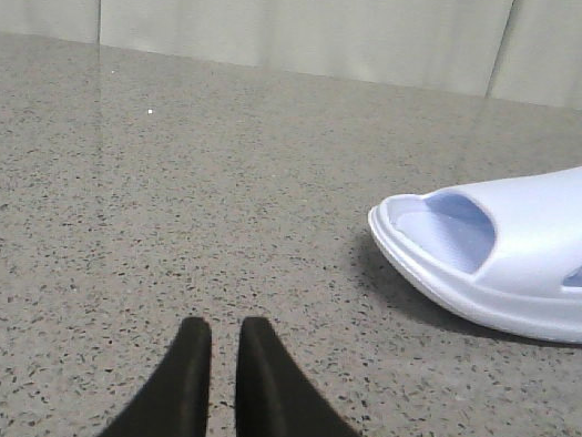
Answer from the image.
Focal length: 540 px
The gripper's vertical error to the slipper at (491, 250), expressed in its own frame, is 3.4 centimetres down.
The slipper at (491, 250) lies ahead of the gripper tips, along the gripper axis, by 12.1 centimetres.
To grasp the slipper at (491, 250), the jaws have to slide right.
